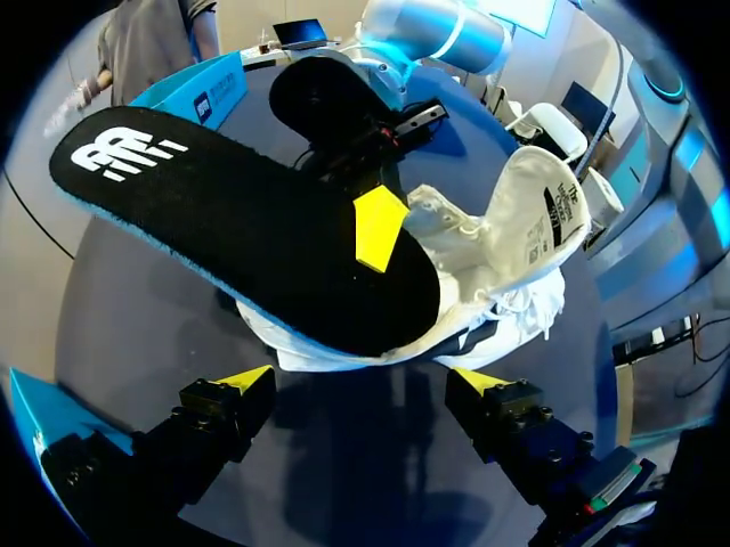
Looking through the camera, the spot at pixel (244, 258) is about 7 centimeters away.
The spot at pixel (297, 399) sits deeper in the scene than the spot at pixel (325, 199), by 7 centimeters.
The depth of the spot at pixel (301, 455) is 16 centimeters.
The estimated depth of the spot at pixel (274, 467) from the camera is 15 centimeters.
Relative to the camera, the spot at pixel (439, 92) sits at a depth of 48 centimeters.
From the viewpoint of this photo, the spot at pixel (197, 280) is 22 centimeters away.
